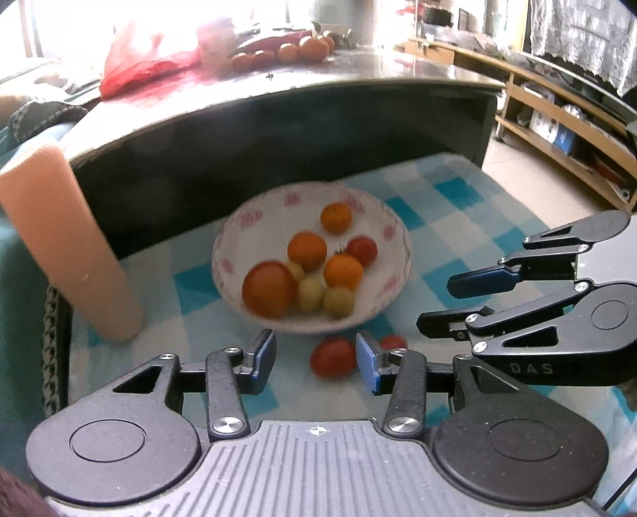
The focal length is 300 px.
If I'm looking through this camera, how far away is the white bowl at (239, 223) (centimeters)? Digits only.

29.4

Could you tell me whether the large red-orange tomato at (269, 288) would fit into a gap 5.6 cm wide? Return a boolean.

True

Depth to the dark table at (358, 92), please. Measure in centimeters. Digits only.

27.4

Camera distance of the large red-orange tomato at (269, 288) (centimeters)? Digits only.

21.3

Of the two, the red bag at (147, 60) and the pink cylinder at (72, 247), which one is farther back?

red bag

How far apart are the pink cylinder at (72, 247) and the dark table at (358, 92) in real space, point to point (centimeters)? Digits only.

29.9

